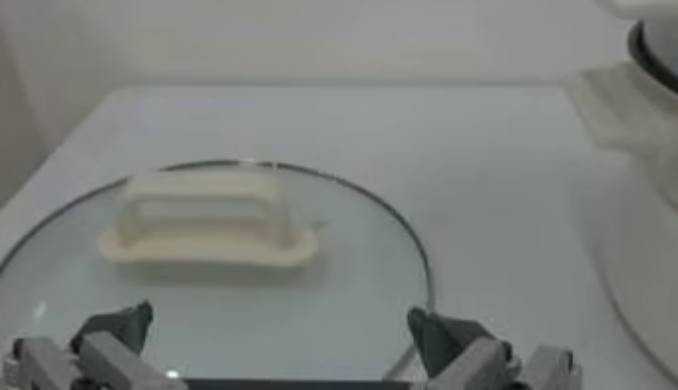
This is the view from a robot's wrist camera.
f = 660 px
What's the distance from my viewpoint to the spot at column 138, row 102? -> Approx. 66.3 cm.
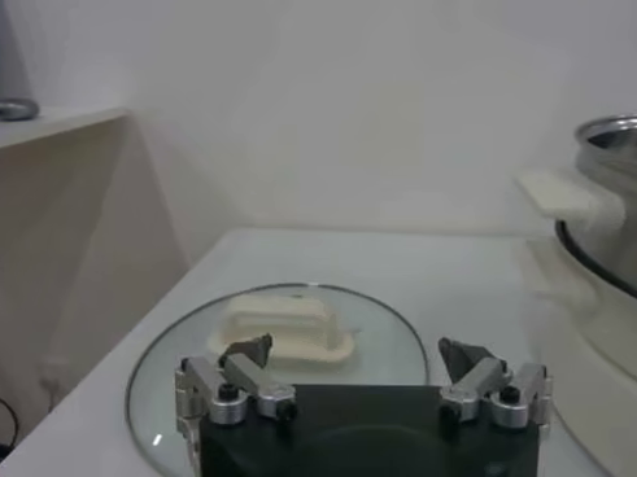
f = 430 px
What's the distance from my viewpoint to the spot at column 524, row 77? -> Approx. 56.2 cm.
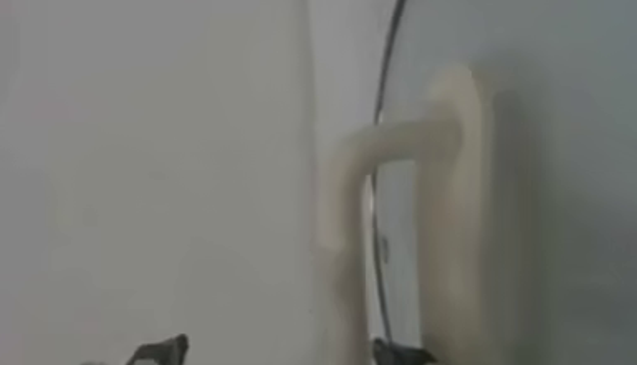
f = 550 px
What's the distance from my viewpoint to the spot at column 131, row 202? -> Approx. 45.9 cm.
